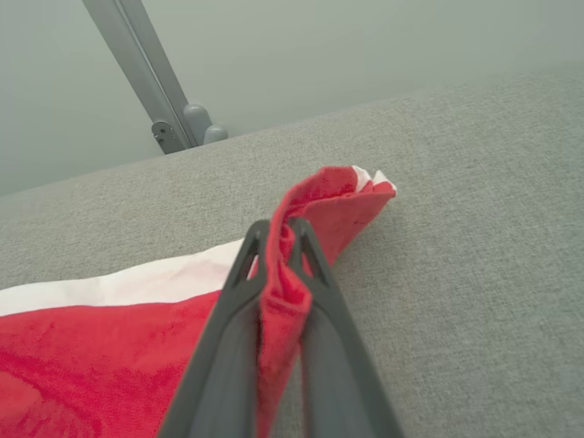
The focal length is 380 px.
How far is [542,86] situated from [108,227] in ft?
1.164

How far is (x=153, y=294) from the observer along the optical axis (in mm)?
204

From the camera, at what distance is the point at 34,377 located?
0.567 feet

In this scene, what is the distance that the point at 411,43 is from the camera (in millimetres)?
589

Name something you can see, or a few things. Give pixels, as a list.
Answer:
- red cloth [278, 274]

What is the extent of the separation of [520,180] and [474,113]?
0.079 meters

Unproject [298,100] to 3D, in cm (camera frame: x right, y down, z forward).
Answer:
(1.1, -20.3, 64.1)

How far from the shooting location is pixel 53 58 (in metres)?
0.525

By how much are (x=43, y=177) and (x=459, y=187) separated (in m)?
0.727

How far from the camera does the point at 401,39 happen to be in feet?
1.908

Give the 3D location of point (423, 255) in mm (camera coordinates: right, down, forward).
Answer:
(71, 19, 212)

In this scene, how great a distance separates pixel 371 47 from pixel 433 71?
120mm

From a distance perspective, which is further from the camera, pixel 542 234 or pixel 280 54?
pixel 280 54

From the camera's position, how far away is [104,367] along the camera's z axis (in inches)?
6.68

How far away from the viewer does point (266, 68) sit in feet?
1.941

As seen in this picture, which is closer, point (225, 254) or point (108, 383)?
point (108, 383)

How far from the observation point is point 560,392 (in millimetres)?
160

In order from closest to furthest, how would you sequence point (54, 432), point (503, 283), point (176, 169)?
point (54, 432)
point (503, 283)
point (176, 169)
